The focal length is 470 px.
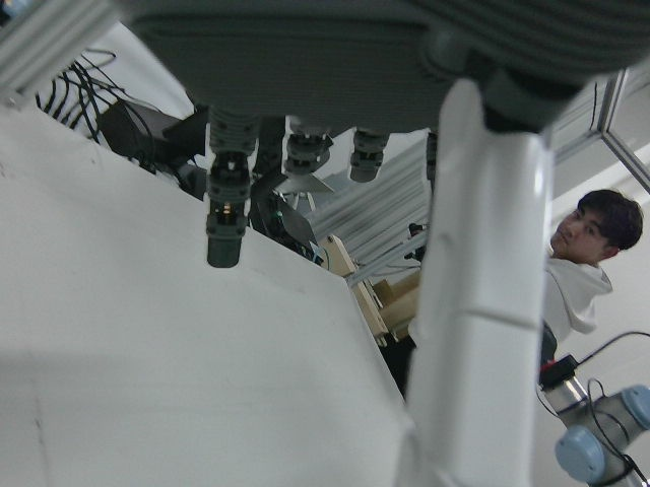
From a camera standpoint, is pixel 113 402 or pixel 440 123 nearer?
pixel 440 123

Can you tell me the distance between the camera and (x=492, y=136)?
0.080 metres

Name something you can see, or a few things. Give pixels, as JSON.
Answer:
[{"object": "person", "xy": [584, 255]}]

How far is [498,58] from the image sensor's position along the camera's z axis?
70 mm

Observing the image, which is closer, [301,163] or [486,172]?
[486,172]

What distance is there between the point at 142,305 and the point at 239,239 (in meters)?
0.410

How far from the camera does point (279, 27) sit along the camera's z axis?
8.5 cm

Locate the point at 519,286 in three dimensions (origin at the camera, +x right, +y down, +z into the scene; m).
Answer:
(0.032, 0.007, 0.078)

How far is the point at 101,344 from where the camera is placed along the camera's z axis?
484mm

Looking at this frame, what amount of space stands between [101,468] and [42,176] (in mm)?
336

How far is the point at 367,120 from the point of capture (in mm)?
105

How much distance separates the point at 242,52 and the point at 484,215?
0.055 m

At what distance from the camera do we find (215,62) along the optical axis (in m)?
0.093

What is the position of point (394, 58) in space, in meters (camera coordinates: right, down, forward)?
(0.013, -0.035, 0.089)

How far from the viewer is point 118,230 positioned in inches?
24.16

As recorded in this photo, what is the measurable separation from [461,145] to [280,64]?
0.038 metres

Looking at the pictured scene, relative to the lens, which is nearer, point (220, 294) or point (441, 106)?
point (441, 106)

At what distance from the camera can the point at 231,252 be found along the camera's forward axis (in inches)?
8.48
